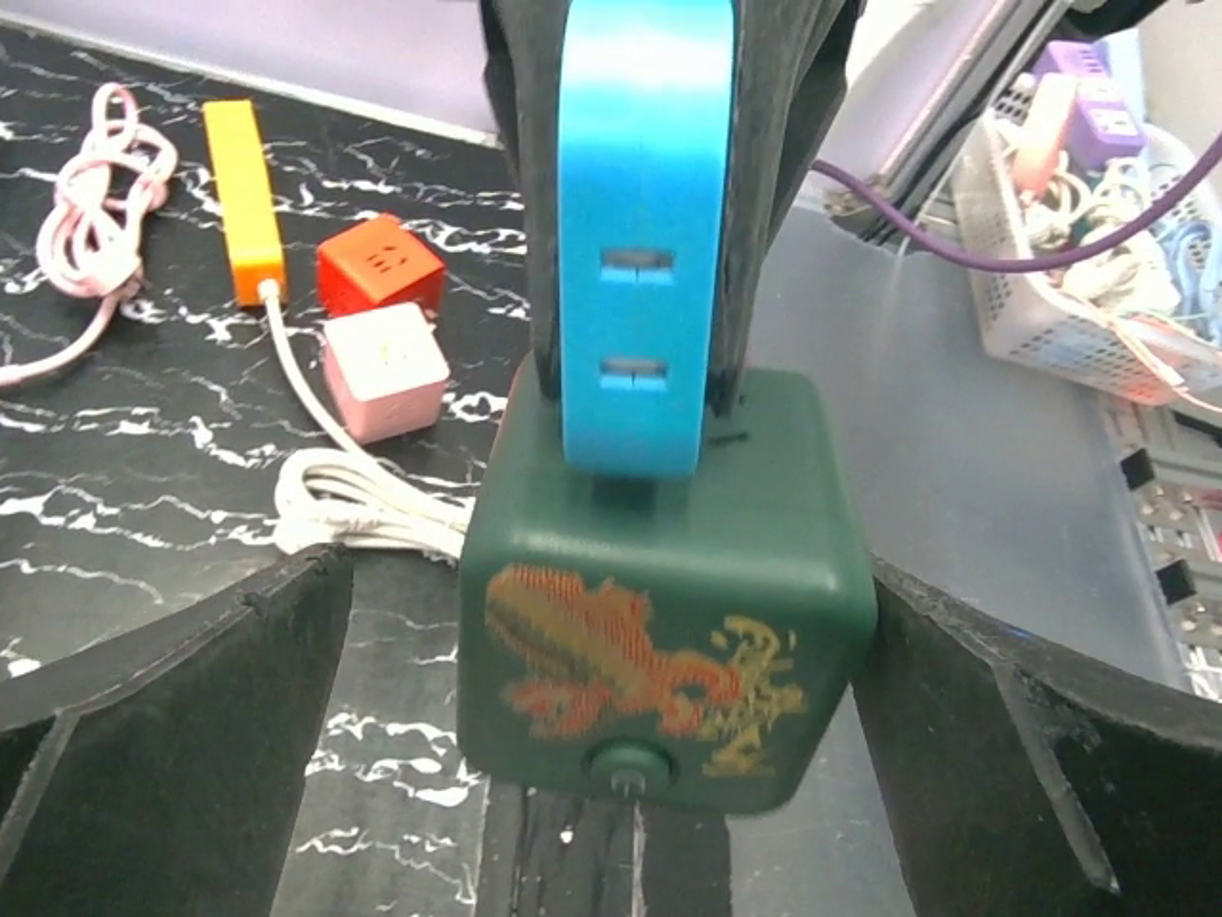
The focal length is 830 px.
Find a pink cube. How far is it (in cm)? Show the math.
Pixel: (382, 354)
Opposite edges: (370, 312), (403, 432)
Apparent size = √((403 − 370)² + (432 − 312)²) = 124 px
Actual size ≈ 7.8 cm
Depth = focal length × actual size / apparent size = 830 × 7.8 / 124 = 52.2 cm
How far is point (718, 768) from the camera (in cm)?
12.5
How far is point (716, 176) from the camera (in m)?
0.079
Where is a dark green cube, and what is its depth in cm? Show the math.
Pixel: (669, 600)
Opposite edges: (460, 580), (874, 597)
Apparent size = √((874 − 460)² + (597 − 580)²) = 414 px
Actual size ≈ 5.4 cm
Depth = focal length × actual size / apparent size = 830 × 5.4 / 414 = 10.8 cm
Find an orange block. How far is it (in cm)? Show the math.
Pixel: (382, 268)
Opposite edges: (317, 265), (442, 265)
Apparent size = 442 − 317 = 125 px
Actual size ≈ 8.0 cm
Depth = focal length × actual size / apparent size = 830 × 8.0 / 125 = 53.1 cm
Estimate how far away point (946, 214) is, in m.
0.843
